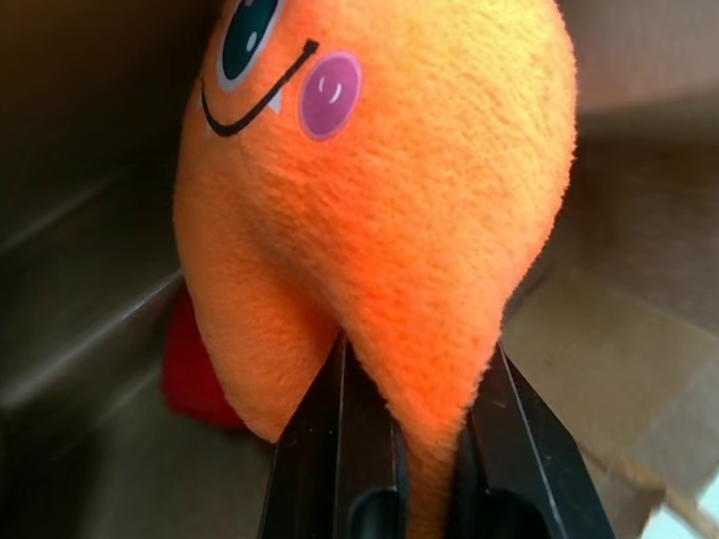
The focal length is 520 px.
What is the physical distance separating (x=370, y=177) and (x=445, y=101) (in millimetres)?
14

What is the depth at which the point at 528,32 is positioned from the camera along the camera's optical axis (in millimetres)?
70

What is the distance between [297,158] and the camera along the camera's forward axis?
0.07 m

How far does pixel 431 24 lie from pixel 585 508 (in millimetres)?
63

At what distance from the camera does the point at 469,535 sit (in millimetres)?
62

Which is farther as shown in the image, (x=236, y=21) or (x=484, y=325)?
(x=236, y=21)

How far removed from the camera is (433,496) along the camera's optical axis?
0.07 m

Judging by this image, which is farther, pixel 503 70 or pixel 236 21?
pixel 236 21

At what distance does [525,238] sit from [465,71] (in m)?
0.02

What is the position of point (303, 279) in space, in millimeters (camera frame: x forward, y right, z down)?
(81, -9, 2)

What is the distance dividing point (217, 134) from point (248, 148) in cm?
1.4

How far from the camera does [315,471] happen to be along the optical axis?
0.198ft

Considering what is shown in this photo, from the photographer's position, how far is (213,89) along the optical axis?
0.331 ft

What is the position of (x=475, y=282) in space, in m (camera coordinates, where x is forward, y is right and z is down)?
(0.065, 0.015, 0.002)

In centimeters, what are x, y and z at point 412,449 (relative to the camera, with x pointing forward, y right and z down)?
(6.5, 0.7, 2.3)

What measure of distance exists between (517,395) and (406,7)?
0.177 ft

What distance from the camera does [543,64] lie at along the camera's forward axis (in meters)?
0.07

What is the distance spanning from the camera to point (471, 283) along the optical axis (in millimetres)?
64

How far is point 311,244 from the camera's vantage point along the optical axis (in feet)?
0.24

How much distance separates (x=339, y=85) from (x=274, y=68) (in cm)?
1.7

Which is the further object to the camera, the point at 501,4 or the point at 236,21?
the point at 236,21
